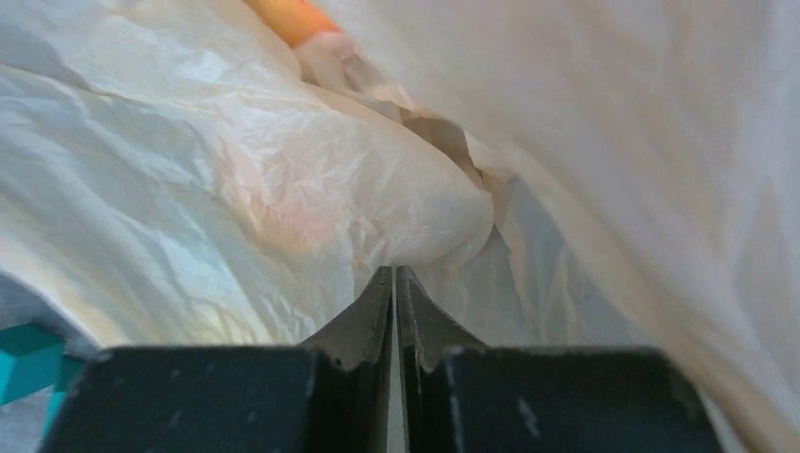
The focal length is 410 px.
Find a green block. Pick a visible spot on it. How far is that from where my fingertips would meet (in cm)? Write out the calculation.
Where the fingertips would meet: pixel (394, 275), depth ≈ 14.9 cm
Green block: pixel (31, 348), depth ≈ 19.3 cm
Ahead = object depth - fingertip depth = 19.3 - 14.9 = 4.4 cm
Right of the fingertips ≈ -17.4 cm
Down from the fingertips ≈ 4.1 cm
Straight-line distance = √(ahead² + right² + down²) = √(4.4² + (-17.4)² + 4.1²) = 18.4 cm
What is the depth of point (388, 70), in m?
0.147
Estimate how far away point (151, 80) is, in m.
0.163
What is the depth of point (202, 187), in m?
0.168
